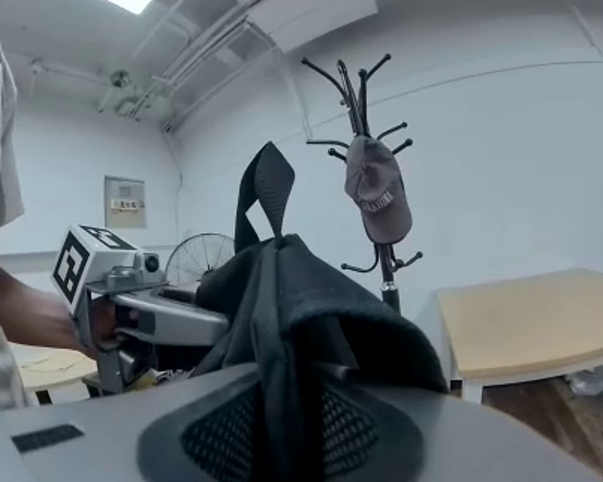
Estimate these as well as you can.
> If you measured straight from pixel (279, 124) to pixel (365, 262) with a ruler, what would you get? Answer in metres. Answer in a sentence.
The Euclidean distance from pixel (279, 124) to pixel (365, 262) measures 1.43 m.
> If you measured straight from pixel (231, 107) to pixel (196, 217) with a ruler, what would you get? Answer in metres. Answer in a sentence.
The Euclidean distance from pixel (231, 107) to pixel (196, 217) measures 1.29 m.
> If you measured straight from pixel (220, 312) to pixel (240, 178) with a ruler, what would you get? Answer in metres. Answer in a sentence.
The Euclidean distance from pixel (220, 312) to pixel (240, 178) measures 2.17 m.
